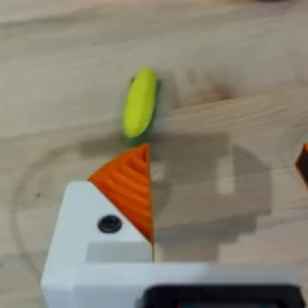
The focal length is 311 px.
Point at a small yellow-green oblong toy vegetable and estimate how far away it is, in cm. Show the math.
Location: (141, 102)
Edge pixels: (124, 103), (156, 110)
Size in pixels = sqrt((156 - 124)^2 + (110 - 103)^2) = 33 px
Physical size ≈ 3.7 cm
Distance = focal length * physical size / size in pixels = 311 * 3.7 / 33 = 34.9 cm
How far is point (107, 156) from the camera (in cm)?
37.2
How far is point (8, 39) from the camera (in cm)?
39.4
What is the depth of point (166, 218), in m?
0.362
